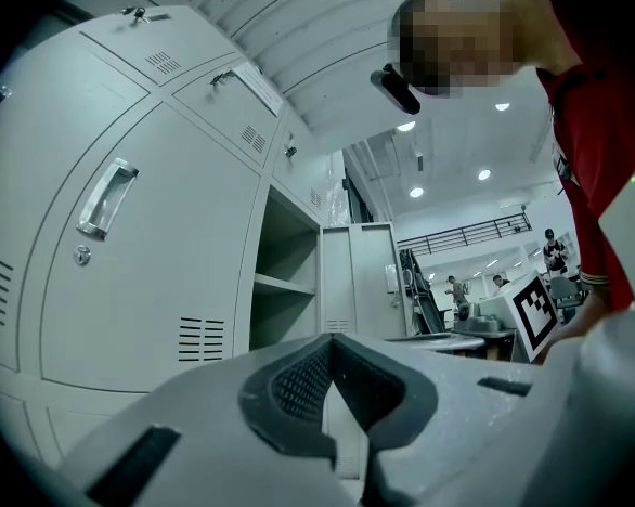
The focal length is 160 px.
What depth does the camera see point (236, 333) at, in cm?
24.1 cm
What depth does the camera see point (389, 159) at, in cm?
407.4 cm
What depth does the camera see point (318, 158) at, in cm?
69.2 cm
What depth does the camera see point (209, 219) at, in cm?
24.2 cm
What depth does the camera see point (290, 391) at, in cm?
6.4 cm
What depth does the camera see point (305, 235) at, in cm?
67.0 cm
